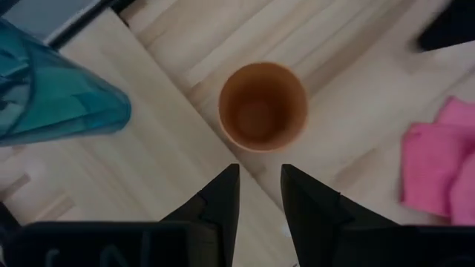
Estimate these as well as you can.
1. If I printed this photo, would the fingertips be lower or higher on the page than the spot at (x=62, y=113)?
lower
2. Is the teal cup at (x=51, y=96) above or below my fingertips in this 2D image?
above
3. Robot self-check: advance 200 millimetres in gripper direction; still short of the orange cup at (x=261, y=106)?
yes
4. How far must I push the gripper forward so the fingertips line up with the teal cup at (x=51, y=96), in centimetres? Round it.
7 centimetres
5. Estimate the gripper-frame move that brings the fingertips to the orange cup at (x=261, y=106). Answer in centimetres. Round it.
right 2 centimetres, then down 2 centimetres, then forward 24 centimetres
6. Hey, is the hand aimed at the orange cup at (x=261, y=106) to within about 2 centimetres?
no
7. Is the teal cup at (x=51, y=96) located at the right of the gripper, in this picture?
no
